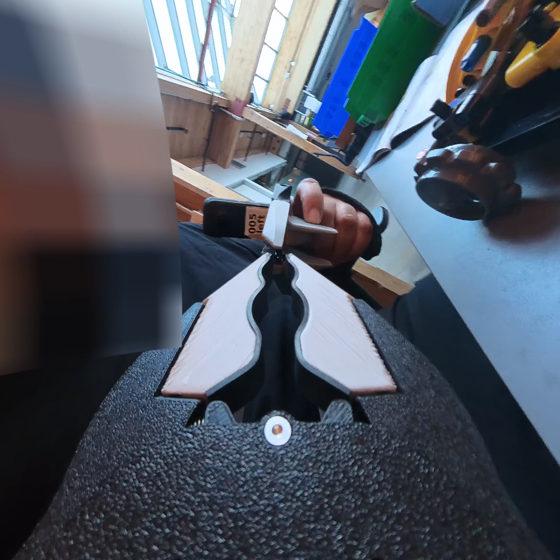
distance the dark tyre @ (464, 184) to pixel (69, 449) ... 11.4 in.
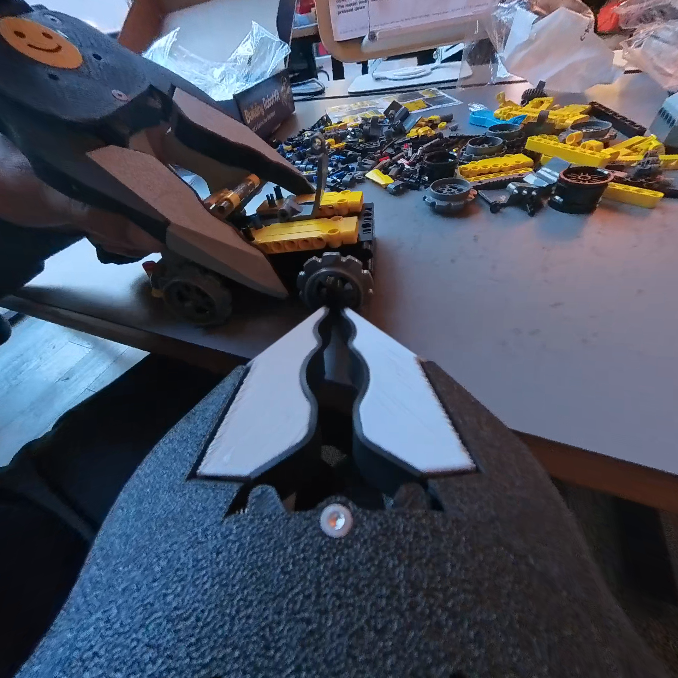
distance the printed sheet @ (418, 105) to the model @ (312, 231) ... 16.8 in.
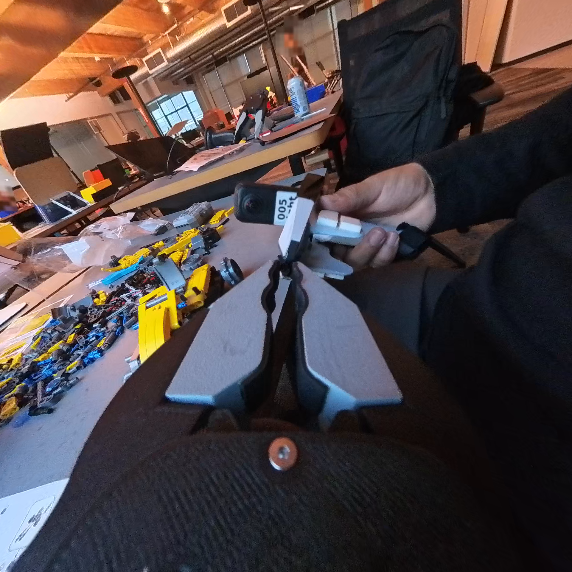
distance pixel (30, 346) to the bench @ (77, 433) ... 9.6 in.
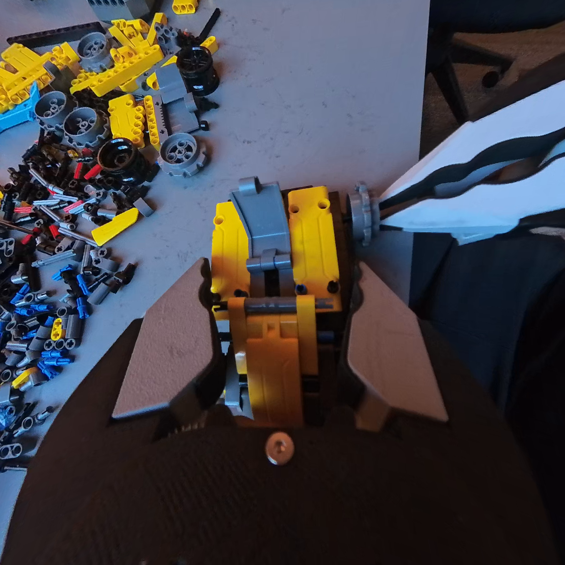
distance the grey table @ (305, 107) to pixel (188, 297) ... 7.7 in.
